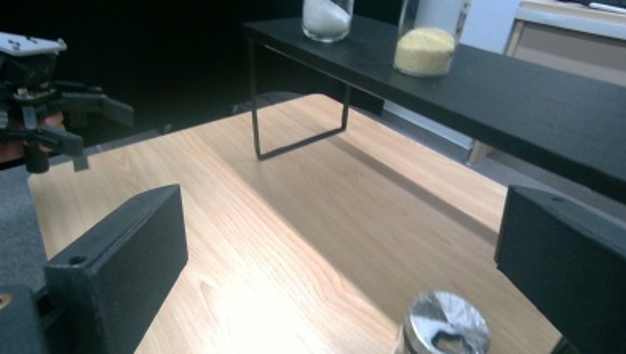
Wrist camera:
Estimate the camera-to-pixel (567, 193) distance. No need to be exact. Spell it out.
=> one thousand six hundred fifty-seven millimetres
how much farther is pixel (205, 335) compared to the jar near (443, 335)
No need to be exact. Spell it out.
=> one hundred thirty millimetres
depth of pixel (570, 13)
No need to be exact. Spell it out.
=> one thousand two hundred seventy-five millimetres
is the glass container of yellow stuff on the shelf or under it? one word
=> on
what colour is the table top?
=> light wood brown
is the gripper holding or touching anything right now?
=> No, the jaws are open with nothing between them.
